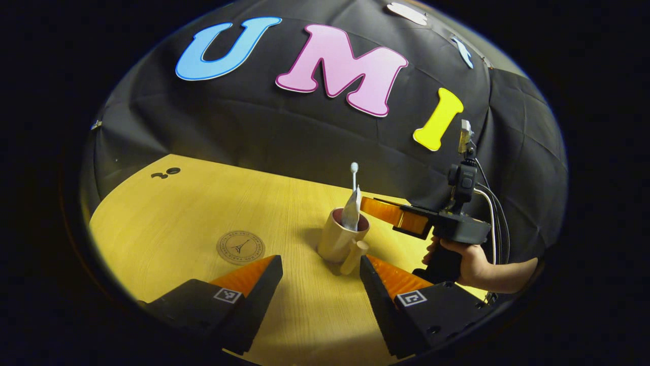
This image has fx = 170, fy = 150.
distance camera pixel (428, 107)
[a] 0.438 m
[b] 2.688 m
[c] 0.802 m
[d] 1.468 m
a
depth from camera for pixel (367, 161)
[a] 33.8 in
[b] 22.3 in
b
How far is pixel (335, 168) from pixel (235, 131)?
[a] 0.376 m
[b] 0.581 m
a
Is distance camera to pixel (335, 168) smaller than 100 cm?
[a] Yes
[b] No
a
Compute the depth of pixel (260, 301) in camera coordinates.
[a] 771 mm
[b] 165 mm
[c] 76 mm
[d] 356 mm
c
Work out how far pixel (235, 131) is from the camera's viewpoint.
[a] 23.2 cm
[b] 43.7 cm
b
